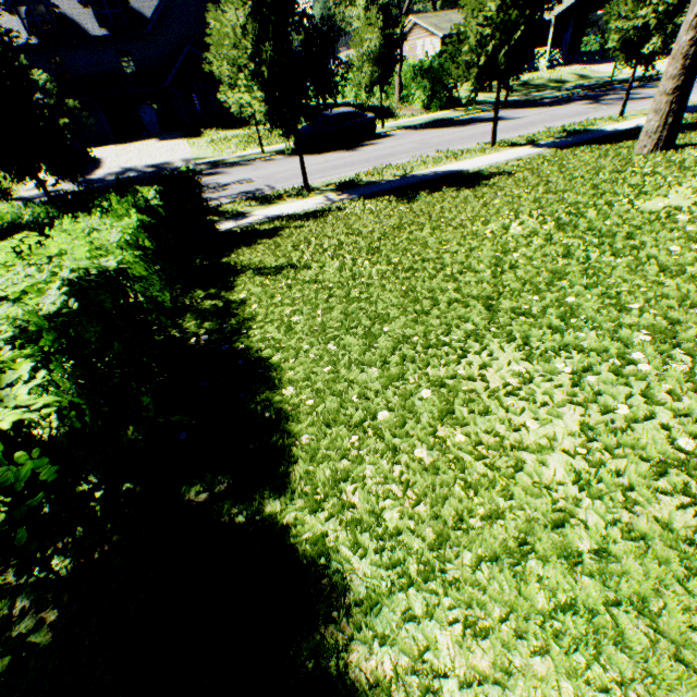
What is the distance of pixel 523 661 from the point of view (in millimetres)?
1487

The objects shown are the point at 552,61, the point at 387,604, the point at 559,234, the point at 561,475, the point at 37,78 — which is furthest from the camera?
the point at 552,61

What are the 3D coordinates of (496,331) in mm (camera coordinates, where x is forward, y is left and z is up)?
(3371, -1427, 163)

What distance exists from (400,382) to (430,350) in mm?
560

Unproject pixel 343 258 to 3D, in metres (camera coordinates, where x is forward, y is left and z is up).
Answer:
(6.25, 0.09, 1.61)

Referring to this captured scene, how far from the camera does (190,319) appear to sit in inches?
196

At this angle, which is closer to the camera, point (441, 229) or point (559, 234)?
point (559, 234)

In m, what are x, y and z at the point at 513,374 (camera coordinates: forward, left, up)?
(2.92, -1.38, -0.21)

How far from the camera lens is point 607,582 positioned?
1.60 meters

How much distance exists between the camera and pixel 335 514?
2.11m

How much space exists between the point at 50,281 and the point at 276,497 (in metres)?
2.05

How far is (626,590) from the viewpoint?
158 cm

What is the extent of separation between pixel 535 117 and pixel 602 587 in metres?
24.4

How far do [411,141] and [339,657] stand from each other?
2120 centimetres

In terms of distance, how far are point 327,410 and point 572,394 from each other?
74.0 inches

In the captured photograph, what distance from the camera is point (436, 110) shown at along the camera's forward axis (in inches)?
1046

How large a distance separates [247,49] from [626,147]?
38.3ft

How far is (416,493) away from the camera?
84.6 inches

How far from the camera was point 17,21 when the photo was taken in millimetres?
26688

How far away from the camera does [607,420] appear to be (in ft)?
7.70

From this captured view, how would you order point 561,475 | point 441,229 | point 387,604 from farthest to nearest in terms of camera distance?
point 441,229 → point 561,475 → point 387,604

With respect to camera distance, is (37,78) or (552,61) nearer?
(37,78)

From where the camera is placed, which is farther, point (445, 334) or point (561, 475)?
point (445, 334)
